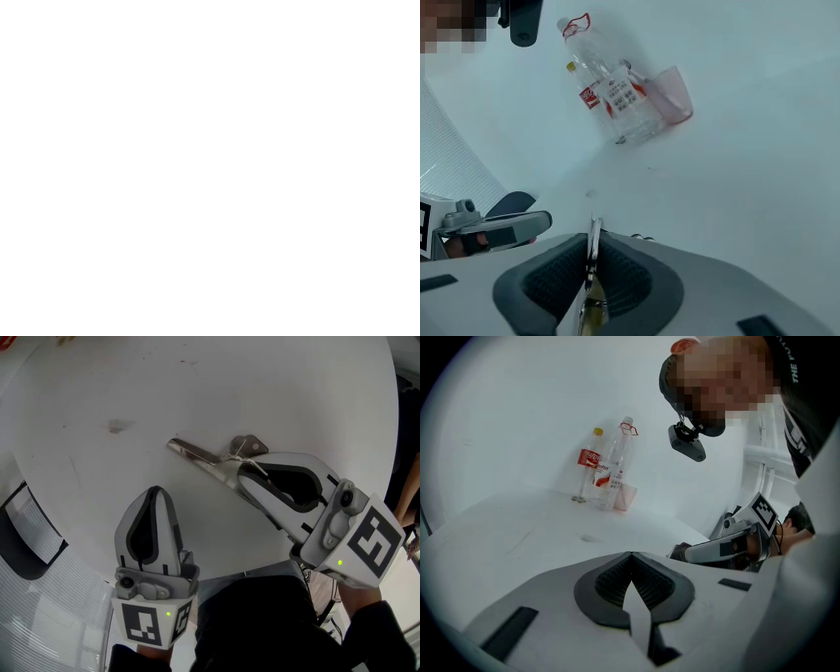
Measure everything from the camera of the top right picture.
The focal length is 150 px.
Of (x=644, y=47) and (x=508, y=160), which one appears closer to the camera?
(x=644, y=47)

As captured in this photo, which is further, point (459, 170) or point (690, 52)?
point (459, 170)

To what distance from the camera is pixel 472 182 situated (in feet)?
2.300

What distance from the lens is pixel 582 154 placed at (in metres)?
0.591

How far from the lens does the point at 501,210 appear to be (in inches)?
28.92

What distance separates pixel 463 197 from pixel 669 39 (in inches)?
55.04

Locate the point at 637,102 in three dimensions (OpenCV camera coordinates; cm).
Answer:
(1.8, -13.1, 29.1)

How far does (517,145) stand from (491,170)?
42.1 centimetres

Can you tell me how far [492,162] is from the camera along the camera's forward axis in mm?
816

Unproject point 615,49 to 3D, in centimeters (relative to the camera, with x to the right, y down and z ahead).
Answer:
(-2.0, -26.2, 27.8)

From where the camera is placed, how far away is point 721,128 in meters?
0.232

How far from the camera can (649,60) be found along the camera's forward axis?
10.97 inches

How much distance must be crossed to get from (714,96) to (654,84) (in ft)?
0.433

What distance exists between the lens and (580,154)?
59.7cm

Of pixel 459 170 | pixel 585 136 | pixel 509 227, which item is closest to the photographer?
pixel 509 227

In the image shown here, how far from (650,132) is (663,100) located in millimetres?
76

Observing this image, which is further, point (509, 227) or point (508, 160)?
point (508, 160)

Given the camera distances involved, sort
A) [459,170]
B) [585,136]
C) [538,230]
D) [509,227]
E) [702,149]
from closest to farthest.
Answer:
[509,227] → [538,230] → [702,149] → [585,136] → [459,170]

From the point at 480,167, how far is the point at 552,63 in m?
0.996

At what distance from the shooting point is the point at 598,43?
0.899 feet

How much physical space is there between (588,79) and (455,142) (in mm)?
1124

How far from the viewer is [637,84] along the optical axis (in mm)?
287

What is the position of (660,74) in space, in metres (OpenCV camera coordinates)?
(0.070, -0.191, 0.285)
